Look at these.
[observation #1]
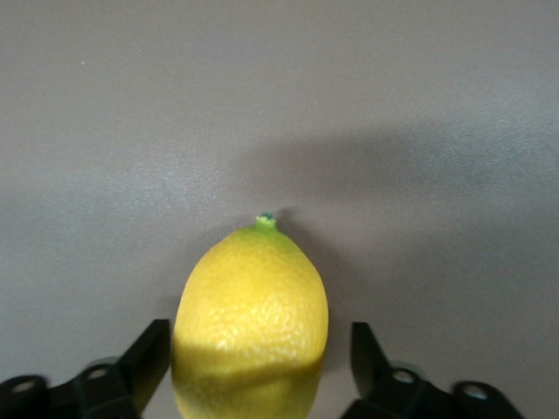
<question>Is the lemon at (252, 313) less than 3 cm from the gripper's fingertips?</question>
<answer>No</answer>
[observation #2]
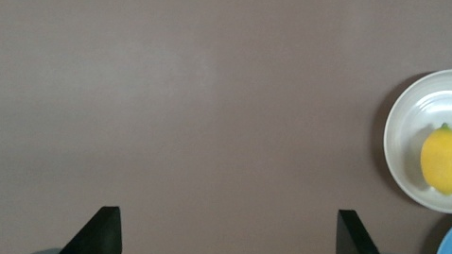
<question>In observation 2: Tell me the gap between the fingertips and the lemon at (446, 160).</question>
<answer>39.7 cm</answer>
